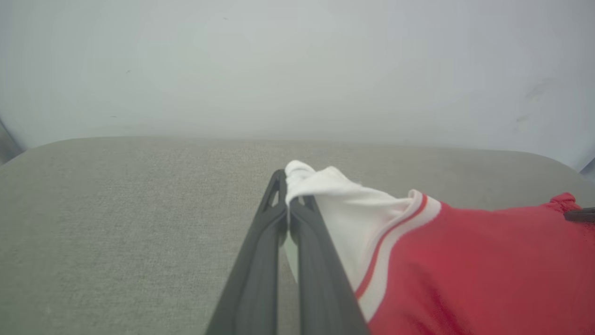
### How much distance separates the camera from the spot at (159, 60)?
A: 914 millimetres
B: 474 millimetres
B

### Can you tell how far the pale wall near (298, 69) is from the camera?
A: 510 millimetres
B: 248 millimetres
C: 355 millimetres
A

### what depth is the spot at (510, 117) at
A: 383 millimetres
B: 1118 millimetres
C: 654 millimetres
C

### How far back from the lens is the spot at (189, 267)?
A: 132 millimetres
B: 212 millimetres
B

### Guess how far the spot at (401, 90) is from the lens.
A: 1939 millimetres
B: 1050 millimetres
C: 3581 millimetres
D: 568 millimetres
D

